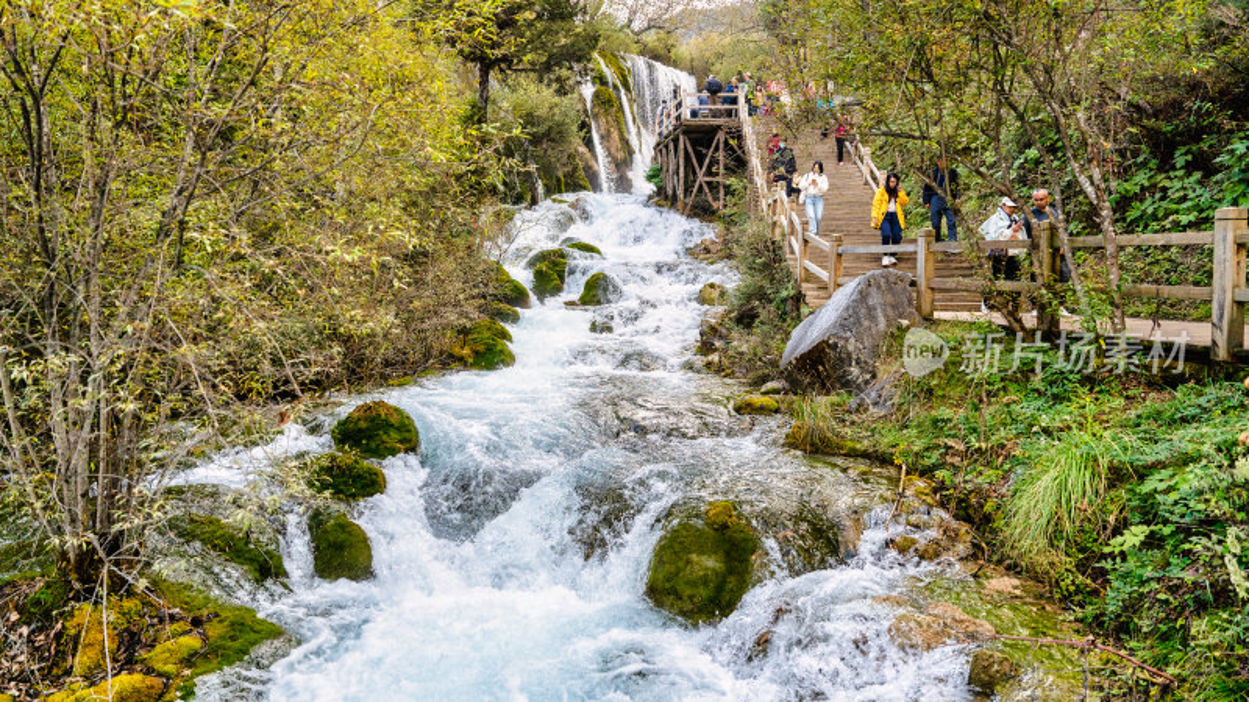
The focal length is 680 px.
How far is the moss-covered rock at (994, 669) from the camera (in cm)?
427.0
